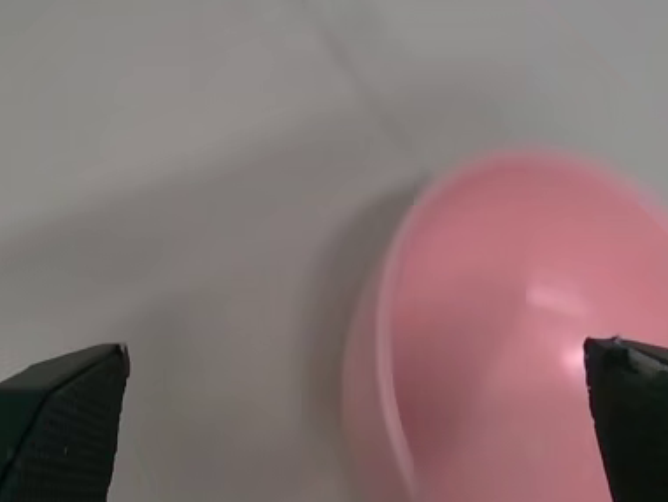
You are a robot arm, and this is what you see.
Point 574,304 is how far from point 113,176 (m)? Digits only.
0.150

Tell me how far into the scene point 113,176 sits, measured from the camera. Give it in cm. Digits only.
19.0

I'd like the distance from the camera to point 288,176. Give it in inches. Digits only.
8.7

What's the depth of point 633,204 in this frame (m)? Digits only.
0.216

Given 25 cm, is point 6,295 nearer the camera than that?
Yes

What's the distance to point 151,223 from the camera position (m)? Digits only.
0.190

